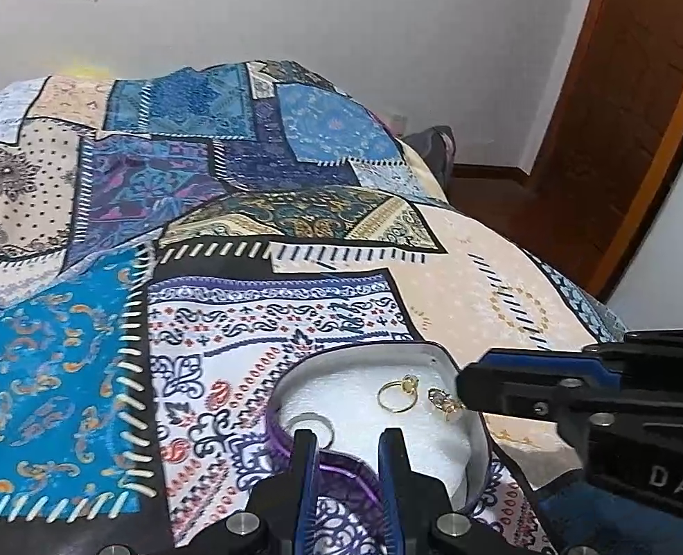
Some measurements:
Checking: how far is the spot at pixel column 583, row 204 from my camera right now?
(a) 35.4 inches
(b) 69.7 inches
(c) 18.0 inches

(b) 69.7 inches

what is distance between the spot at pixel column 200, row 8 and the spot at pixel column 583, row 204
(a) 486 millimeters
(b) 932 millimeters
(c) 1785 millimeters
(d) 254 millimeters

(c) 1785 millimeters

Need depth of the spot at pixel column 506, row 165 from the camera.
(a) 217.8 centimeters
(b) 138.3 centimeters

(a) 217.8 centimeters

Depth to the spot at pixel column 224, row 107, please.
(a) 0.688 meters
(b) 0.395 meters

(a) 0.688 meters

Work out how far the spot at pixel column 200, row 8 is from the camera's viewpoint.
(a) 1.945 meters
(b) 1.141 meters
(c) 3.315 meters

(b) 1.141 meters

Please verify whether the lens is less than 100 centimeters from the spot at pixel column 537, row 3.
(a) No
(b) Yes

(a) No

